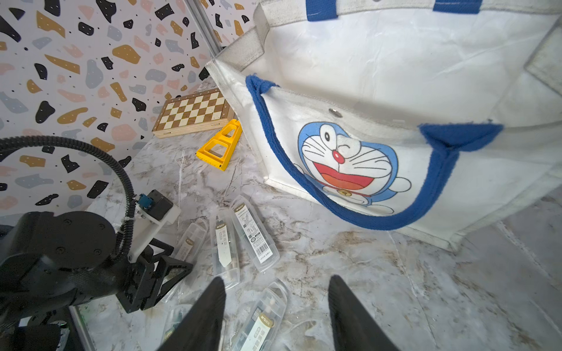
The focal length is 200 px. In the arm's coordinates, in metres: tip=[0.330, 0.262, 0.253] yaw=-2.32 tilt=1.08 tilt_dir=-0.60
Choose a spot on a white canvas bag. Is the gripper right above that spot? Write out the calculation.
White canvas bag: pixel (395, 76)
Where the gripper would land: (322, 306)
Gap right in the image ≈ 0.146 m
Gap up in the image ≈ 0.252 m
Image right, in the arm's axes = (cos(yaw), sin(yaw)) = (cos(-2.32), sin(-2.32)) = (-0.681, -0.732)
Image up, in the arm's axes = (-sin(yaw), cos(yaw)) = (0.732, -0.681)
Move = gap right × image right + gap up × image up = 0.146 × (-0.681, -0.732) + 0.252 × (0.732, -0.681) = (0.085, -0.278) m
Target = tip + move = (0.330, 0.262) + (0.085, -0.278) = (0.415, -0.016) m
Distance to move = √(0.085² + (-0.278)²) = 0.291 m
Lined up (within 0.02 m)? 0.291 ≥ 0.02, so no
